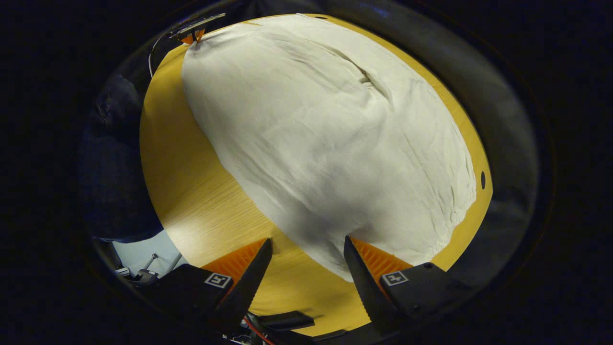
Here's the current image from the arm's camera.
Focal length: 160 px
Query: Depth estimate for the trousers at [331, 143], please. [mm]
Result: ~147 mm
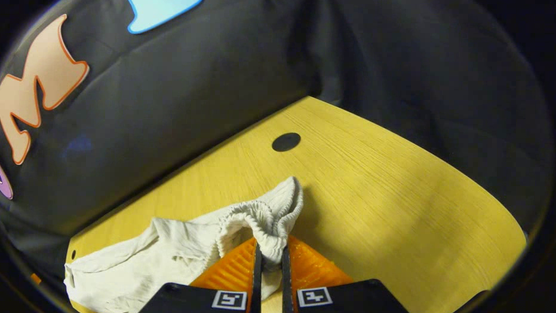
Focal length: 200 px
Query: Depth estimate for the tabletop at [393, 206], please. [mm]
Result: ~173 mm
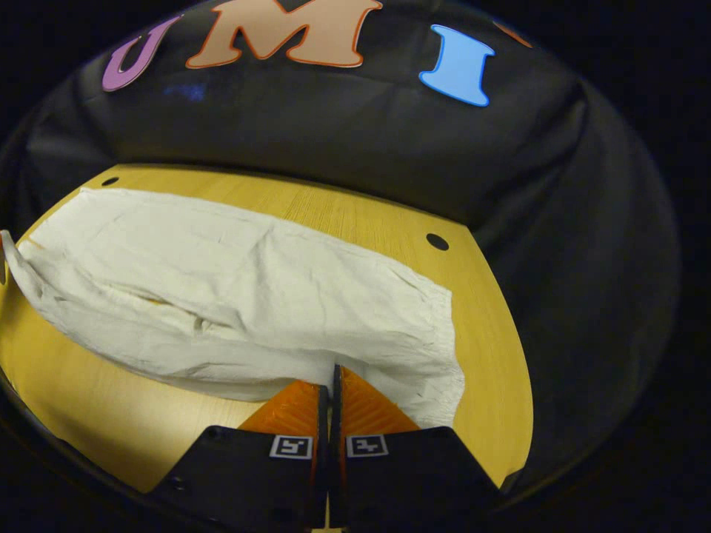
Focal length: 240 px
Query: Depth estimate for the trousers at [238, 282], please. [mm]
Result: ~244 mm
